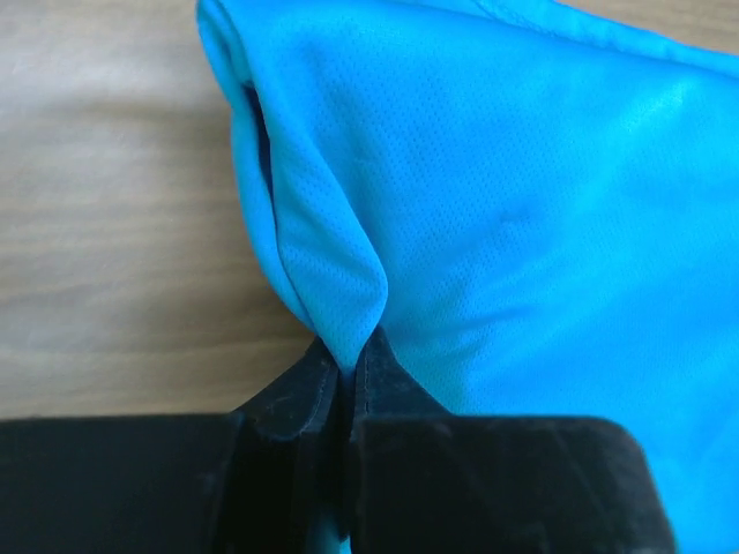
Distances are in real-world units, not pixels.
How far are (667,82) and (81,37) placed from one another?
0.177m

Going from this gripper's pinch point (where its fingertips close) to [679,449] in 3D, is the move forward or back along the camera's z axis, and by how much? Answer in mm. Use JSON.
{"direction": "forward", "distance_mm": 30}

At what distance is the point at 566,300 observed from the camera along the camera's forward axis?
0.492 ft

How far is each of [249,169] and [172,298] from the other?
48 mm

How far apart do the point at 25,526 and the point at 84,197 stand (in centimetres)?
11.5

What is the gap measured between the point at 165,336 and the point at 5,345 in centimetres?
4.2

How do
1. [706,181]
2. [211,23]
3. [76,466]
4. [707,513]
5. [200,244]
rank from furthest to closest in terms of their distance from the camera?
[707,513] → [706,181] → [200,244] → [211,23] → [76,466]

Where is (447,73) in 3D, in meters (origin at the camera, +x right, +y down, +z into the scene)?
(0.021, -0.058, 0.124)

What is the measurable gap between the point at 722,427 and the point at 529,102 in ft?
0.520

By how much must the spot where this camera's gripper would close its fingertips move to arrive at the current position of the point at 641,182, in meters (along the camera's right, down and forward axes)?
(0.097, -0.050, 0.003)

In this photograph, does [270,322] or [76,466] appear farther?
[270,322]

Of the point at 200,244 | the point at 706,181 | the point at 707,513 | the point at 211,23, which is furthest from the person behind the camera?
the point at 707,513

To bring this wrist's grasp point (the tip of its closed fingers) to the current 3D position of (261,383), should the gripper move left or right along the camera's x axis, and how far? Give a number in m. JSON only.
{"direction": "left", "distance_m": 0.032}

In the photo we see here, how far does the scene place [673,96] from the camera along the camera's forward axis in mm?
151

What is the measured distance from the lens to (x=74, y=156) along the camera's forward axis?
0.119 meters

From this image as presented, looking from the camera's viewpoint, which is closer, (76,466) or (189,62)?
(76,466)

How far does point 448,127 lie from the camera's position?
12.6 cm

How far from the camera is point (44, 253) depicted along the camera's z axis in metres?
0.123

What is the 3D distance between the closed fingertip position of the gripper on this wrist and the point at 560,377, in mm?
73

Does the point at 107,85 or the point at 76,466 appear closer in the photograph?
the point at 76,466

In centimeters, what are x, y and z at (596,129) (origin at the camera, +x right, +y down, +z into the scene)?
(7.1, -4.9, 14.2)

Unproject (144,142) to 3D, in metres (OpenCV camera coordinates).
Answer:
(-0.063, -0.039, 0.123)

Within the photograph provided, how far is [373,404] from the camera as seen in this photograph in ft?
0.269

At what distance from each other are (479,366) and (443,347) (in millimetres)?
14

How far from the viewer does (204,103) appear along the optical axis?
12.4 centimetres

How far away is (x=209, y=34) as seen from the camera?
11.4cm

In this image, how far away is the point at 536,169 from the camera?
137 millimetres
